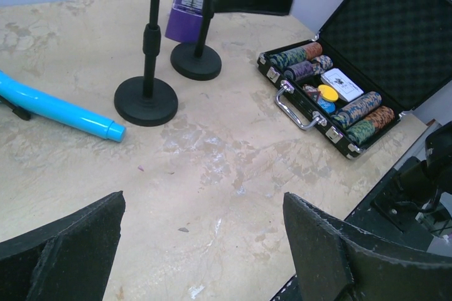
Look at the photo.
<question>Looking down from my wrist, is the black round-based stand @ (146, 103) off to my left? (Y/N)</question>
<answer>Y</answer>
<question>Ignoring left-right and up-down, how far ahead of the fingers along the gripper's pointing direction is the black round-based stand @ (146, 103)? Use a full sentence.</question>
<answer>In the pointing direction, the distance still to close between the jaws and the black round-based stand @ (146, 103) is 287 millimeters.</answer>
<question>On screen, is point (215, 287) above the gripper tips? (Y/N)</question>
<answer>N.</answer>
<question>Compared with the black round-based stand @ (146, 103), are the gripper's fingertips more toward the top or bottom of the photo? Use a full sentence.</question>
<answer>The gripper's fingertips are closer to the bottom edge than the black round-based stand @ (146, 103).</answer>
